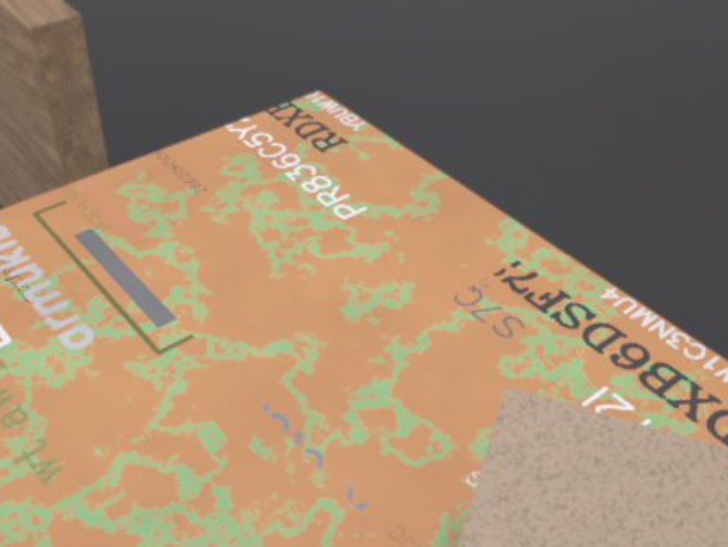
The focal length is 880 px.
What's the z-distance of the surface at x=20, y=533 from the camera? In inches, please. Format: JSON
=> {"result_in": 12.2}
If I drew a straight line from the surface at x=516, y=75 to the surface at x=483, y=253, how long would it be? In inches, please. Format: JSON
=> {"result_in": 77.8}
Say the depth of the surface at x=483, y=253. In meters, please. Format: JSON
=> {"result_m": 0.439}
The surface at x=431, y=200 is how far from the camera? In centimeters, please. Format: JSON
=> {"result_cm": 47.2}
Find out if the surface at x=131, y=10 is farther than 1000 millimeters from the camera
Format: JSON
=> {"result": true}
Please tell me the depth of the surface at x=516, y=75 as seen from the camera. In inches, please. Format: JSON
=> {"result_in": 91.3}
